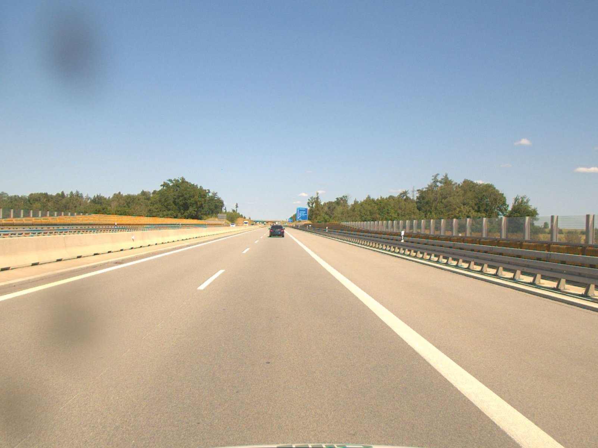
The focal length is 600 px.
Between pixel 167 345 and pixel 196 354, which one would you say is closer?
pixel 196 354

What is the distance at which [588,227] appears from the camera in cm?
1565

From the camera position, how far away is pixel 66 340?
7787 mm

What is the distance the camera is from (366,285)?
1524 centimetres

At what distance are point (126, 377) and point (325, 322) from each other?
406cm

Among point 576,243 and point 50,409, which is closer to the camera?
point 50,409

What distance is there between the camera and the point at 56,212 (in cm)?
6044

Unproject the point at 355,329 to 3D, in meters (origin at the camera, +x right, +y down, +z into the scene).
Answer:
(0.84, 1.49, 8.95)

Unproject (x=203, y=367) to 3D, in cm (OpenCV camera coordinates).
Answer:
(-102, 146, 644)

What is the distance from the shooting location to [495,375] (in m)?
6.31

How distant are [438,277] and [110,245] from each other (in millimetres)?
15199

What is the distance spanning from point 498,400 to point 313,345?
9.26 feet

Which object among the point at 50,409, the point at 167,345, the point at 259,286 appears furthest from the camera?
the point at 259,286

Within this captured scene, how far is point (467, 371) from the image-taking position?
6.38m

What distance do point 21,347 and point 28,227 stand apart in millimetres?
47542

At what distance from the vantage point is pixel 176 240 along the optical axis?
141ft

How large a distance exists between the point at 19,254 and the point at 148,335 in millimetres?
10805

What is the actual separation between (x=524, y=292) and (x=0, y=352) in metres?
11.1

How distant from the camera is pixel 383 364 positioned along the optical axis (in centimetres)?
673

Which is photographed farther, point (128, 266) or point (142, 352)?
point (128, 266)

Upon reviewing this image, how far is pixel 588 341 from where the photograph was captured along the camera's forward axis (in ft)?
26.9

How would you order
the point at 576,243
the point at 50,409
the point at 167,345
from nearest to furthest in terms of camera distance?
the point at 50,409 < the point at 167,345 < the point at 576,243

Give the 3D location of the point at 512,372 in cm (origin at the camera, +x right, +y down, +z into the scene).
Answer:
(221, 148, 630)
